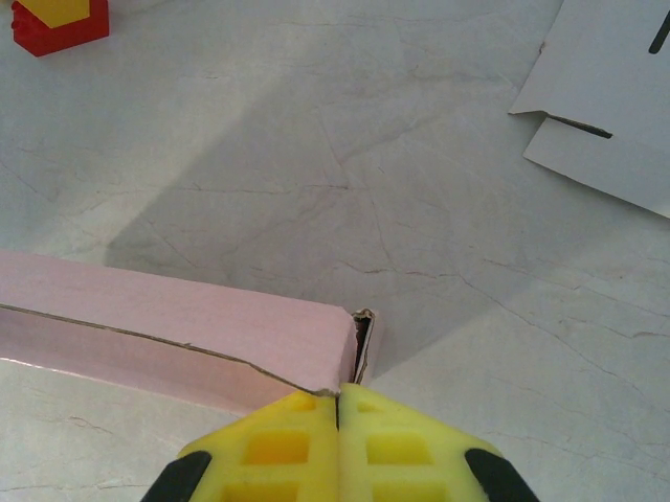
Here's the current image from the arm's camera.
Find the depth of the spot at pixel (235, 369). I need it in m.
roughly 0.091 meters

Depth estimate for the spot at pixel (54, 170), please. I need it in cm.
roughly 29.2 centimeters

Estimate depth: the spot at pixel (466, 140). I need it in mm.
roughly 240 millimeters

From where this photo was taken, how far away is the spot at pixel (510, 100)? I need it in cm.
roughly 24.0 centimeters

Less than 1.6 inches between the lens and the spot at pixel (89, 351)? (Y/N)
N

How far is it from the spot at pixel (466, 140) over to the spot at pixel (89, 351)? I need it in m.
roughly 0.217 meters

